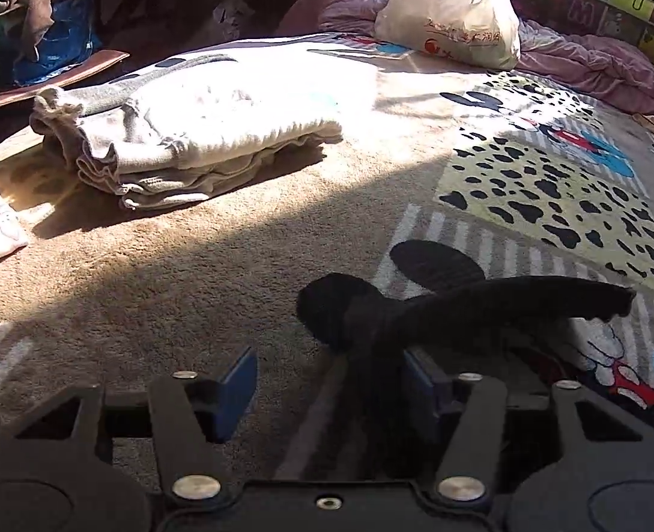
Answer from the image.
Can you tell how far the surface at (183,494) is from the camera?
It's 5.8 cm away.
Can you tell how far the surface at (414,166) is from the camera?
It's 46.9 cm away.
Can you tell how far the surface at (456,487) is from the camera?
It's 6.0 cm away.
